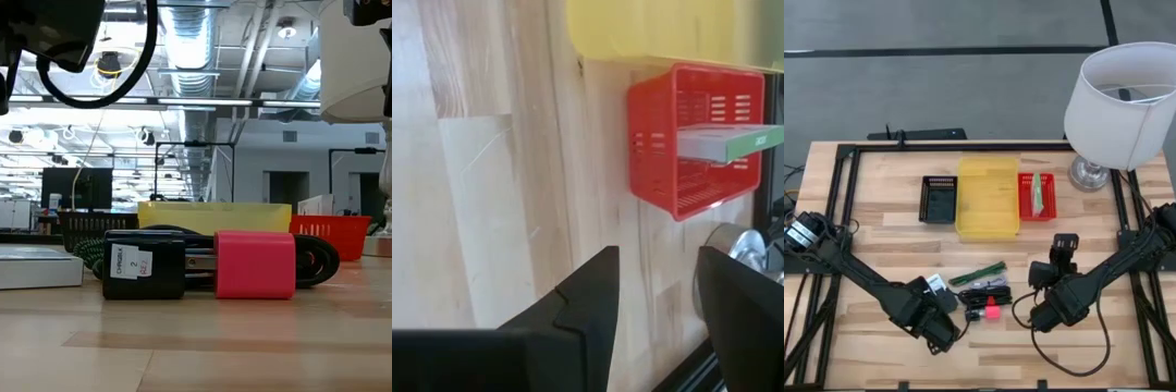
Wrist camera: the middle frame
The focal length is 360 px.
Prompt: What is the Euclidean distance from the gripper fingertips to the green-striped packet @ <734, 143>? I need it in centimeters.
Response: ~16.7 centimeters

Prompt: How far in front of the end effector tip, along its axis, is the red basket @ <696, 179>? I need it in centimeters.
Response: ~24.7 centimeters

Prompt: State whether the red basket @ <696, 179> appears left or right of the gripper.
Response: Right

